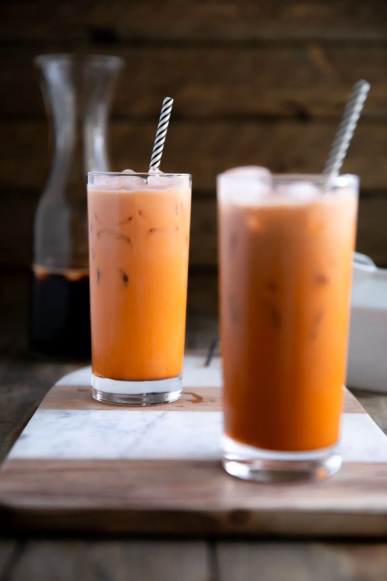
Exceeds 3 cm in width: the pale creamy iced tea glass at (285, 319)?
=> Yes
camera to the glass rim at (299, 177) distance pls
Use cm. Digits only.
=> 52.2
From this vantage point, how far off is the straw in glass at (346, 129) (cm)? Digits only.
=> 53.0
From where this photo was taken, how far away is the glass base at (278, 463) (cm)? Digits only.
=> 53.8
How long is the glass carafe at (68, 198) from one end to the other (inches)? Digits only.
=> 9.6
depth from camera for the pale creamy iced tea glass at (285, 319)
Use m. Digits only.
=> 0.531
